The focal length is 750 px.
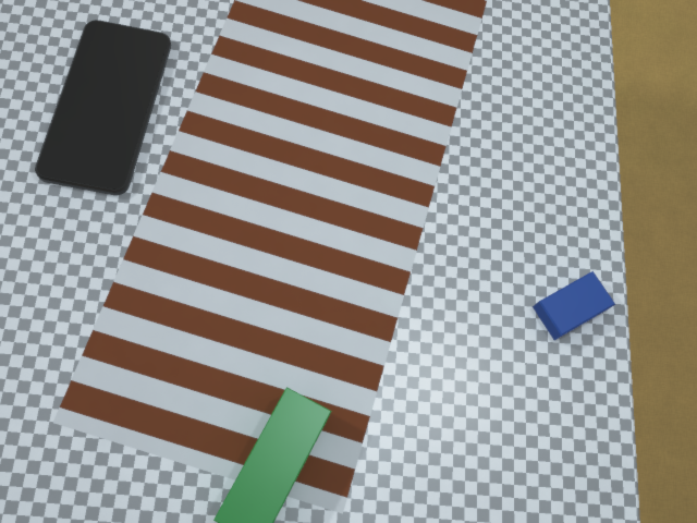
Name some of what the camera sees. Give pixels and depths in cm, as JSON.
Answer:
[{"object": "phone", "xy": [104, 108], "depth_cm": 58.0}, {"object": "block", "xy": [274, 461], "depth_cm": 48.4}]

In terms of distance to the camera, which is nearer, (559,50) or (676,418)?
(559,50)

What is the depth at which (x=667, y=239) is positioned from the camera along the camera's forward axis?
5.022 feet

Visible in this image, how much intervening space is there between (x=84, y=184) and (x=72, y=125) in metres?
0.05

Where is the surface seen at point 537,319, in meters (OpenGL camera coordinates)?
(0.142, -0.044, -0.561)

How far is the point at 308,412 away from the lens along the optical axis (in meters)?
0.50

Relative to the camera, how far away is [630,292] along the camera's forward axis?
148.4 cm

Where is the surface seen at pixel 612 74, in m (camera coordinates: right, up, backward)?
(0.226, 0.160, -0.641)

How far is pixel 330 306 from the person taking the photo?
0.55 metres

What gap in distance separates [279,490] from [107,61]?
357 millimetres

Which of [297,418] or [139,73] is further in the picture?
[139,73]

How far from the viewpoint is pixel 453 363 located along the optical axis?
54.5 centimetres

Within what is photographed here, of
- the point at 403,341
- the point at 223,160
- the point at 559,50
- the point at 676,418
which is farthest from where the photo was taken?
the point at 676,418

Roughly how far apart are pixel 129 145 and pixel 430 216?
0.24 m

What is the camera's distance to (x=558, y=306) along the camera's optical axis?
54.8 centimetres

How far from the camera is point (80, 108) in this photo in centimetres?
57.8

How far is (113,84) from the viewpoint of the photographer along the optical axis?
0.59 metres

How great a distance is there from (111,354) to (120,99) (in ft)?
0.66
